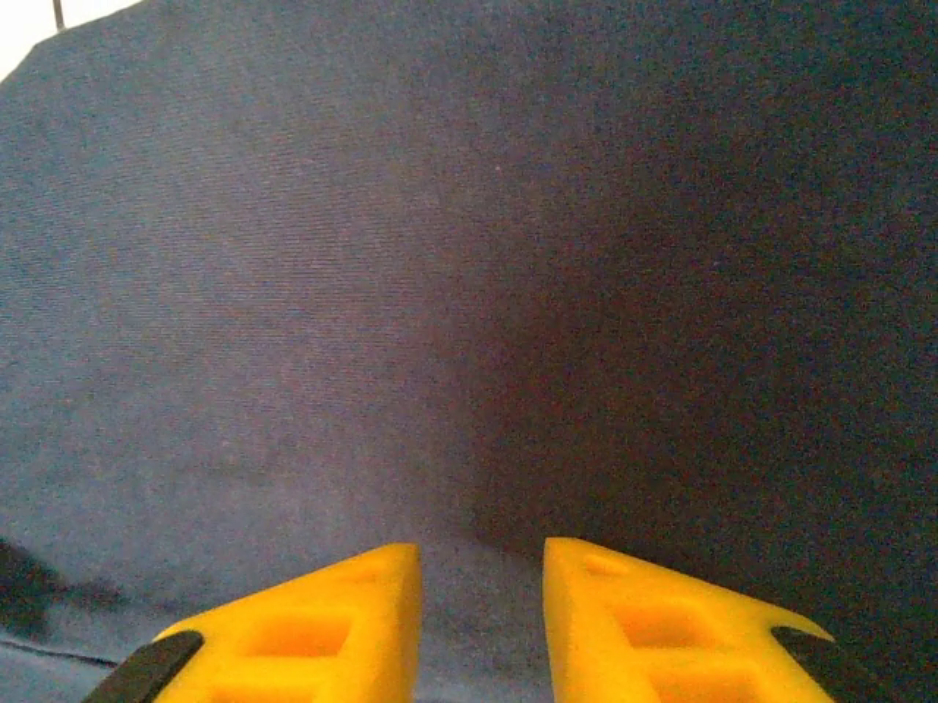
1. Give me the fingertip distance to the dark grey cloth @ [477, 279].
4.9 centimeters
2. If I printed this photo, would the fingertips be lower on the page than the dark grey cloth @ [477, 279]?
yes
